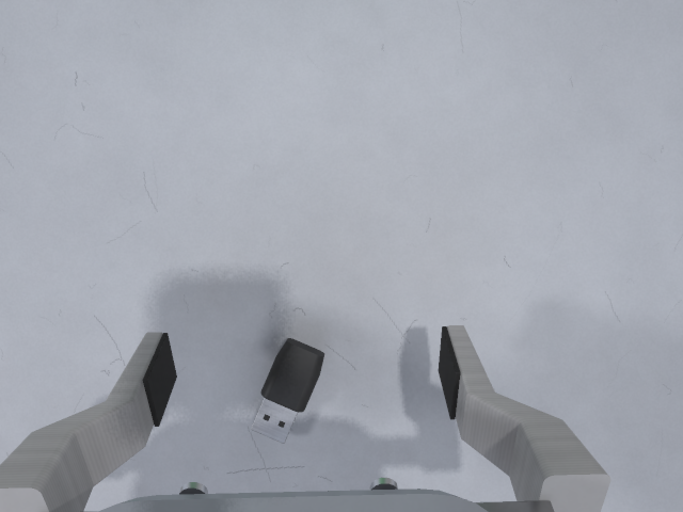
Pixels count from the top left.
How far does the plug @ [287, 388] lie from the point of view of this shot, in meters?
It's about 0.174 meters away.
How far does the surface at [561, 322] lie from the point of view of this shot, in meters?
It's about 0.183 meters away.
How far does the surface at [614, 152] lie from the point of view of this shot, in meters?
It's about 0.182 meters away.
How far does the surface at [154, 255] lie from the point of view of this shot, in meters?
It's about 0.184 meters away.
